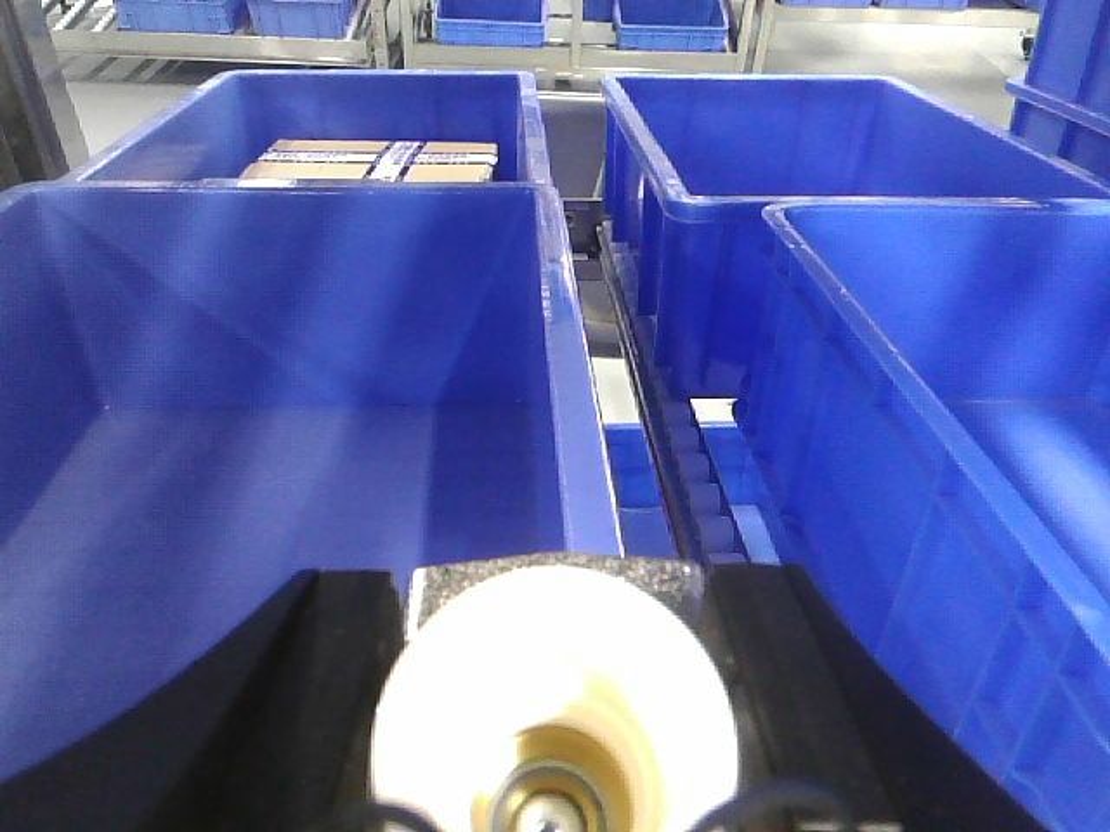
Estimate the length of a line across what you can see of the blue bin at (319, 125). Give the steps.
Real size ≈ 34.4 cm
Edge pixels: (141, 125), (542, 126)
Apparent size = √((542 − 141)² + (126 − 125)²) = 401 px
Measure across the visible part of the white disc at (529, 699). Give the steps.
Real size ≈ 3.7 cm
Edge pixels: (380, 699), (727, 699)
Apparent size = 727 − 380 = 347 px
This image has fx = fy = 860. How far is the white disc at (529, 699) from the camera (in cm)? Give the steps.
Depth = focal length × real size / apparent size = 860 × 3.7 / 347 = 9.2 cm
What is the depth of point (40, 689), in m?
0.42
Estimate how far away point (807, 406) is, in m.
0.52
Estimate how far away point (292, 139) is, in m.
0.96
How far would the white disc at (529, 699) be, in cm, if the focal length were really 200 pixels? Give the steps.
Depth = focal length × real size / apparent size = 200 × 3.7 / 347 = 2.1 cm
